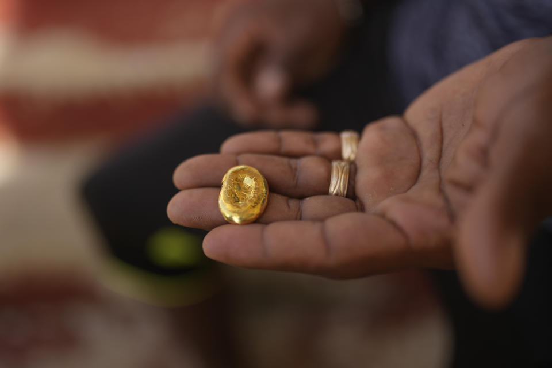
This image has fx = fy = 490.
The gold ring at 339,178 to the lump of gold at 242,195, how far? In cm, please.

roughly 4.4 cm

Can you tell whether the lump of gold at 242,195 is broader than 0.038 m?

no

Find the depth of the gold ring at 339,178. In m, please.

roughly 0.219 m

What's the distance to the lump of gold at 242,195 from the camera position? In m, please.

roughly 0.210 m

